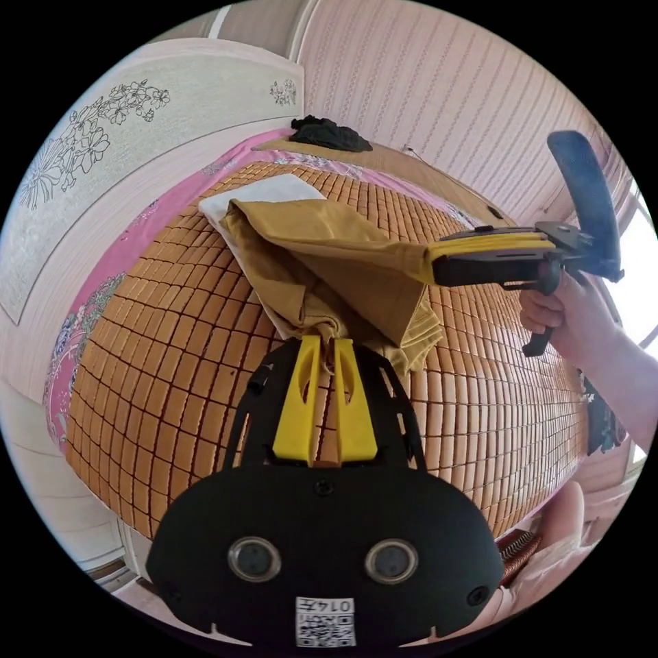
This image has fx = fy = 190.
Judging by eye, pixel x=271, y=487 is 4 cm from the camera.
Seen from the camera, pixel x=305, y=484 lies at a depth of 5 cm.
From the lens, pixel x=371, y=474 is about 5 cm away.
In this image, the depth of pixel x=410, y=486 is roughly 4 cm.
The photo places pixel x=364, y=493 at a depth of 4 cm.
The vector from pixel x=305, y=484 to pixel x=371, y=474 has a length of 2 cm.
